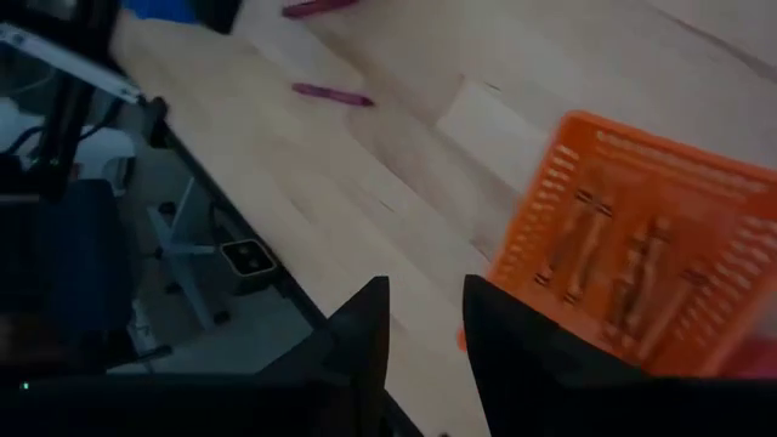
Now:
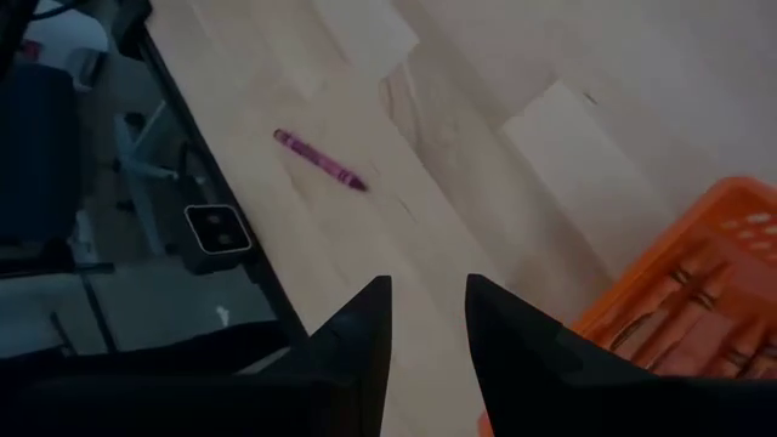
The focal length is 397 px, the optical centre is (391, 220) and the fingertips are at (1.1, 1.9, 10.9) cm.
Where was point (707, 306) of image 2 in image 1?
[607, 213]
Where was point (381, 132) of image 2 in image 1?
[354, 152]
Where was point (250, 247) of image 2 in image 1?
[275, 267]
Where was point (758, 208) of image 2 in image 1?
[594, 128]
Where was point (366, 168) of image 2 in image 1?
[348, 182]
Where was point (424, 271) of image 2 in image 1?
[410, 252]
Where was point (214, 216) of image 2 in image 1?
[243, 248]
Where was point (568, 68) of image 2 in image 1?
[472, 69]
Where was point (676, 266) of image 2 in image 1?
[579, 190]
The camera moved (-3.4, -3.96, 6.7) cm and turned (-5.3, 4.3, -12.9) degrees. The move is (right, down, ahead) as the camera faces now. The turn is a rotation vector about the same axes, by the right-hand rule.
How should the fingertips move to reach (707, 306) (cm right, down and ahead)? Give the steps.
Same point in image 1: (607, 213)
Lens distortion: small
With the camera's turn undone = (607, 213) rotated by (5.3, -4.3, 12.9) degrees = (570, 221)
Shift in x = 570 - 707 = -137 px
Pixels from centre = 570 - 391 = 179 px
Depth = (focal length * move right - pixels from centre * move ahead) / shift = (397 * (-3.4) - 179 * 6.7) / (-137) = (-1349.8 - 1199.3) / (-137) = -2549.1 / (-137) = 18.6 cm
Right of the camera: about 15.0 cm
Down from the camera: about 4.1 cm
Offset = (right, down, depth) - fingertips = (15.0, 4.1, 18.6) - (1.1, 1.9, 10.9) = (13.9, 2.2, 7.7) cm
Is that point where the fingertips would close? no
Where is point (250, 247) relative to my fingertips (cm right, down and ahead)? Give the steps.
Same point in image 1: (275, 267)
Lens distortion: small
With the camera's turn undone = (275, 267) rotated by (5.3, -4.3, 12.9) degrees = (239, 200)
Shift in y = 200 - 247 = -47 px
Pixels from centre = 200 - 220 = -20 px
Depth = (focal length * move down - pixels from centre * move ahead) / shift = (397 * (-3.96) - (-20) * 6.7) / (-47) = (-1572.12 - (-134)) / (-47) = -1438.12 / (-47) = 30.6 cm
Right of the camera = (x - centre x) * depth / focal length = (250 - 391) * 30.6 / 397 = -10.9 cm
Down from the camera = (y - centre y) * depth / focal length = (247 - 220) * 30.6 / 397 = 2.1 cm
Offset = (right, down, depth) - fingertips = (-10.9, 2.1, 30.6) - (1.1, 1.9, 10.9) = (-12.0, 0.2, 19.7) cm
Is that point where the fingertips would close? no
